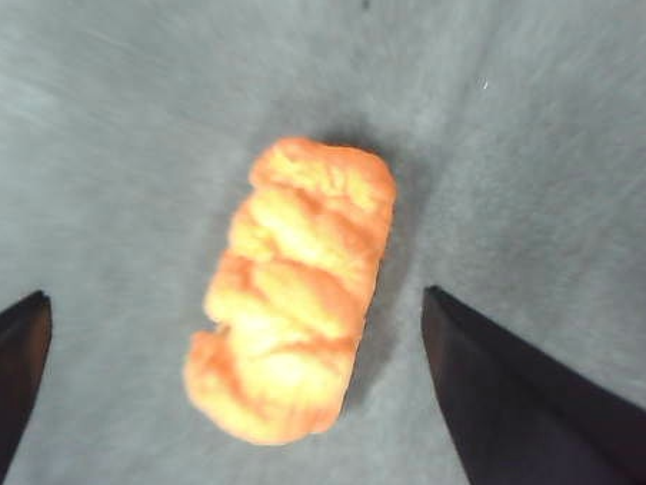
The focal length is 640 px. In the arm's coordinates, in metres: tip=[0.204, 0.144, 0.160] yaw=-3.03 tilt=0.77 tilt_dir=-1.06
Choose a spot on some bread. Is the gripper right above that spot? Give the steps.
Bread: pixel (293, 286)
Spot straight below the gripper: (347, 340)
Offset right in the picture ≈ -0.015 m
Offset up in the picture ≈ 0.017 m
Picture right, in the arm's axes = (cos(yaw), sin(yaw)) = (cos(-3.03), sin(-3.03)) = (-0.994, -0.111)
Picture up, in the arm's axes = (-sin(yaw), cos(yaw)) = (0.111, -0.994)
Move = offset right × picture right + offset up × picture up = -0.015 × (-0.994, -0.111) + 0.017 × (0.111, -0.994) = (0.017, -0.015) m
Target = tip + move = (0.204, 0.144) + (0.017, -0.015) = (0.221, 0.129) m
Distance to move = √(0.017² + (-0.015)²) = 0.023 m
Lined up (within 0.02 m)? 0.023 ≥ 0.02, so no
